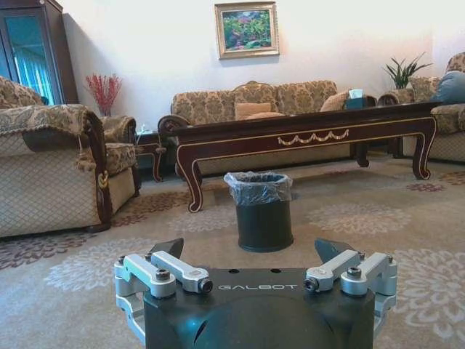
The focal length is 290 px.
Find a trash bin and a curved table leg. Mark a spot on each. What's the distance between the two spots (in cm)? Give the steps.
Trash bin: pixel (260, 194), depth: about 104.8 cm
Curved table leg: pixel (425, 139), depth: about 186.3 cm
Difference across the image: about 120.3 cm
Depth difference = 186.3 - 104.8 = 81.5 cm
Straight-line distance = sqrt(difference across the image^2 + depth difference^2) = sqrt(120.3^2 + 81.5^2) = 145.3 cm
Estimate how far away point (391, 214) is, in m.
1.34
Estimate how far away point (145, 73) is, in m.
3.58
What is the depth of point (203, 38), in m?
3.60
